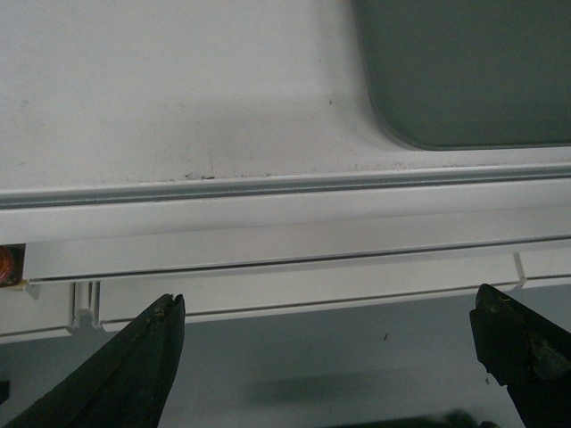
<question>What's the camera's distance to the spot at (28, 153)?
(a) 94.4 cm (b) 30.8 cm (c) 53.9 cm (d) 17.6 cm</question>
<answer>d</answer>
<question>The spot at (227, 206) is how far from the camera?
(a) 9.5 cm (b) 18.0 cm</question>
<answer>b</answer>
<question>Distance of the spot at (471, 148) from the lens?
(a) 19.2 cm (b) 11.0 cm (c) 6.4 cm</question>
<answer>a</answer>
